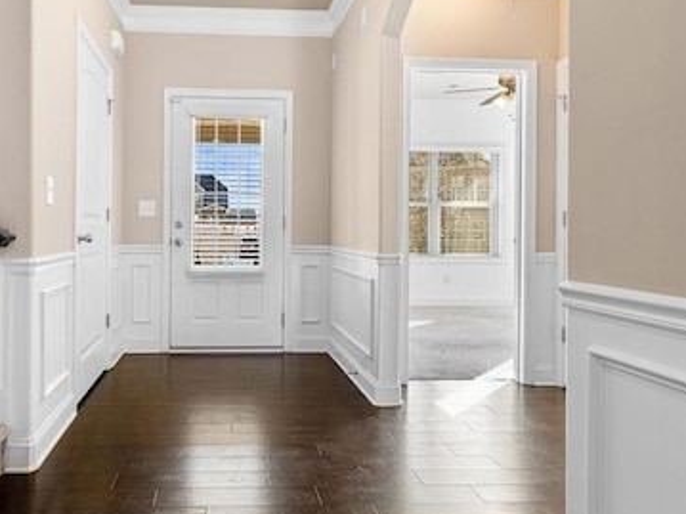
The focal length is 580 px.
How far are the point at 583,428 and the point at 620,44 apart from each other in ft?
3.12

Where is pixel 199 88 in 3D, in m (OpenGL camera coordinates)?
(-1.14, 1.33, -4.41)

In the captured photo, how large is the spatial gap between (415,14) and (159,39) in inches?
76.4

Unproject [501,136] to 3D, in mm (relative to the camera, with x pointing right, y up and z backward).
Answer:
(2129, 1692, -8560)

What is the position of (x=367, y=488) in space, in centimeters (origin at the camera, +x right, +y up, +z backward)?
(8, -90, -236)

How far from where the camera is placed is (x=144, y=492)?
2.16 metres

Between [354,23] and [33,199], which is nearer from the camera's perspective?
[33,199]

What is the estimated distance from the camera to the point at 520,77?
13.4 ft

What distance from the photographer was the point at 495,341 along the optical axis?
564cm

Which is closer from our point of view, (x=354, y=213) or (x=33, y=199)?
(x=33, y=199)

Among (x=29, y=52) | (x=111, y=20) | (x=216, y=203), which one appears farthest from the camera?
(x=216, y=203)

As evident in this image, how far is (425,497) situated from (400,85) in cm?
222

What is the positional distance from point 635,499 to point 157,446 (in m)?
1.91

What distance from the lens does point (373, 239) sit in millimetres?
3585

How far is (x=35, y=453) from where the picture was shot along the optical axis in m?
2.30

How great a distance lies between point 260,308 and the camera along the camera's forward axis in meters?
4.64

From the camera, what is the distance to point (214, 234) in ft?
14.8

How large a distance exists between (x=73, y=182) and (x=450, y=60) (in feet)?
8.36

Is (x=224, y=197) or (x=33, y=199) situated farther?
(x=224, y=197)

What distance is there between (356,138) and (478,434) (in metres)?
1.96

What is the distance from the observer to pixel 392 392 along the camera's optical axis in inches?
136

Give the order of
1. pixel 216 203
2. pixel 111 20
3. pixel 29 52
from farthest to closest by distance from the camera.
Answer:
pixel 216 203, pixel 111 20, pixel 29 52

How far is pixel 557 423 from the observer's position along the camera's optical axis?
3.31m
